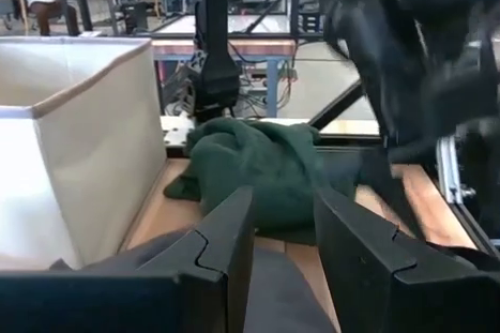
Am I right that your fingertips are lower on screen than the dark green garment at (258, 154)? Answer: yes
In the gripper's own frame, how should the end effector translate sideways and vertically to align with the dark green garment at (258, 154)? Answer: 0.010 meters to the left / 0.112 meters down
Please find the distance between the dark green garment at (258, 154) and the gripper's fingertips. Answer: ~0.341 meters
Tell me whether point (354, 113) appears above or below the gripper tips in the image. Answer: above
